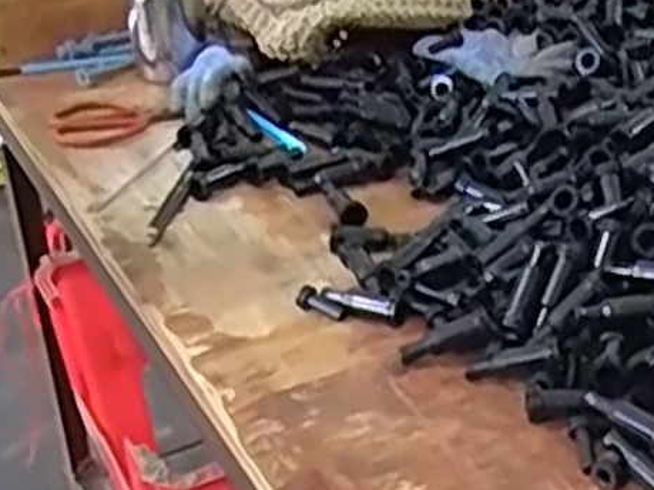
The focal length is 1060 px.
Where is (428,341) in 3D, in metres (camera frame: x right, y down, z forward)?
(0.069, 0.066, 0.715)

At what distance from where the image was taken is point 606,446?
2.015ft

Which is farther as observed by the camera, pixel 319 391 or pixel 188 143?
pixel 188 143

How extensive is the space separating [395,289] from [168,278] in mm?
177

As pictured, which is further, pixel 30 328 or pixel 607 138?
pixel 30 328

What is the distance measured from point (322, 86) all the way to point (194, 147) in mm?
151

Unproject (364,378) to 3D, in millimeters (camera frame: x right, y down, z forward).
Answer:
(25, 90, 705)

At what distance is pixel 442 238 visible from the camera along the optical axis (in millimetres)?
793

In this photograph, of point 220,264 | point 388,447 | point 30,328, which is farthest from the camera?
point 30,328

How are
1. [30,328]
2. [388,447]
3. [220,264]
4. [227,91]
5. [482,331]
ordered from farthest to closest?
[30,328], [227,91], [220,264], [482,331], [388,447]

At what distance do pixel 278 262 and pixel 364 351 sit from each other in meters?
0.131

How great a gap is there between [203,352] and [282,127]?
33.8 cm

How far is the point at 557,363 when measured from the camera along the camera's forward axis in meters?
0.677

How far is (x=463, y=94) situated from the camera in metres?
1.008

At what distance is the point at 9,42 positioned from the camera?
116.3 centimetres

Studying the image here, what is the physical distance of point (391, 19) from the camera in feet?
3.465

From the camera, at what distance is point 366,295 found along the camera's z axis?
756 mm

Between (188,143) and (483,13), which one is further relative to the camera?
(483,13)

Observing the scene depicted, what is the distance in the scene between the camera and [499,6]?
1.147 meters

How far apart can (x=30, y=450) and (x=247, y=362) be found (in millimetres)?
1042

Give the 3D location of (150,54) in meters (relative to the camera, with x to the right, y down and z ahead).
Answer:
(-0.183, -0.198, 1.126)

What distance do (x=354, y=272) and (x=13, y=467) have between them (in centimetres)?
102.5

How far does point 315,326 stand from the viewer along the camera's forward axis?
754 millimetres
